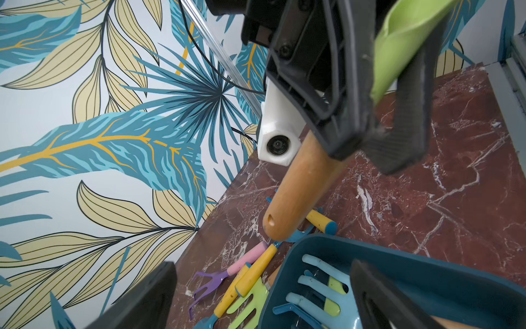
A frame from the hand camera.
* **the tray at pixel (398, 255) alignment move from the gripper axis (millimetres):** right 147, down 85
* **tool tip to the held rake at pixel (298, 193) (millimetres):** 41
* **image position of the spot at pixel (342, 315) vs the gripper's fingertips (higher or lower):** lower
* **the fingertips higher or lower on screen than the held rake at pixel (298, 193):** lower
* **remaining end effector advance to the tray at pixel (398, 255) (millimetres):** 73
